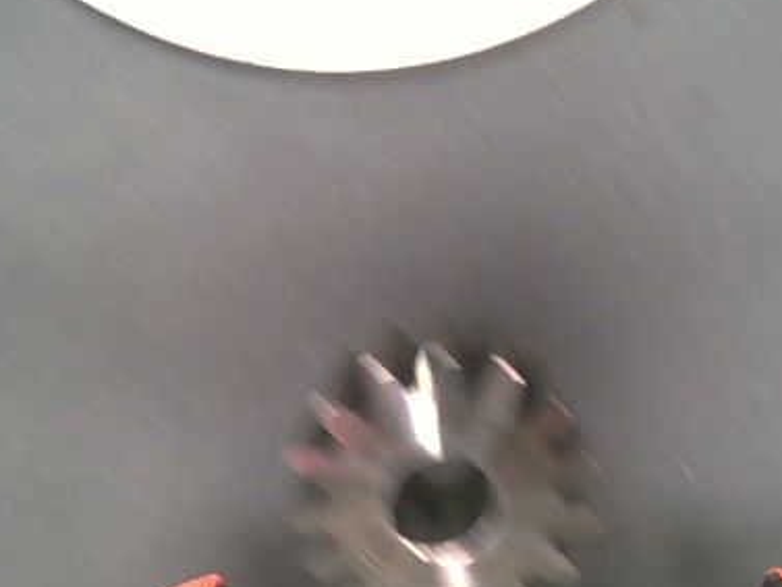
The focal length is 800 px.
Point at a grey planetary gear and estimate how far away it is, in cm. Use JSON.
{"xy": [444, 505], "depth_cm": 13.6}
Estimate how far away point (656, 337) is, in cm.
12.7
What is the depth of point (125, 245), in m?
0.123
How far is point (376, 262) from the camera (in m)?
0.124
